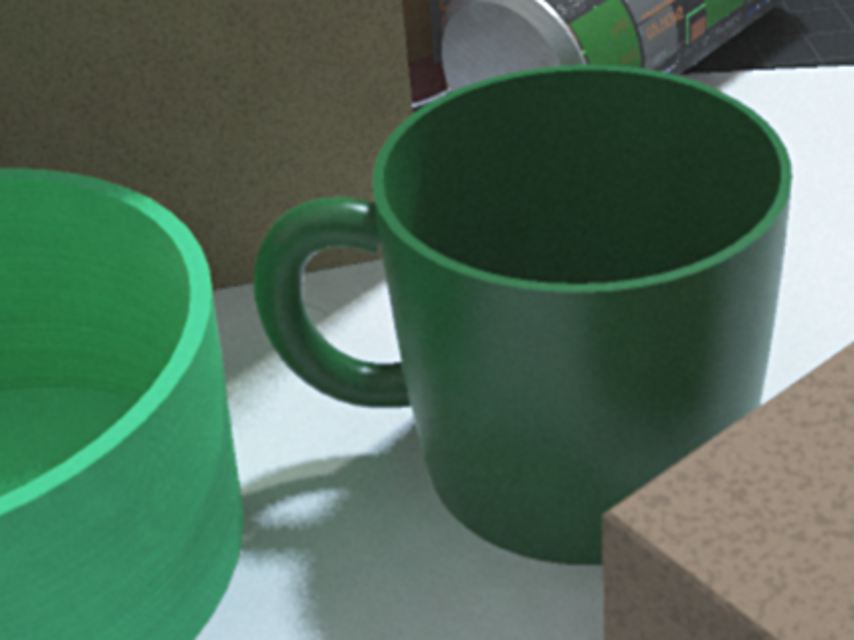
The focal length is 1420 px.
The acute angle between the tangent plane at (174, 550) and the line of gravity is 3°.
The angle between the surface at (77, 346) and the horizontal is 87°.
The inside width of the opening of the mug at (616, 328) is 75 millimetres.
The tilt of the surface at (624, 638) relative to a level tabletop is 90°.
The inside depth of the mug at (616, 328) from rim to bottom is 68 millimetres.
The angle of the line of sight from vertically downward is 52°.
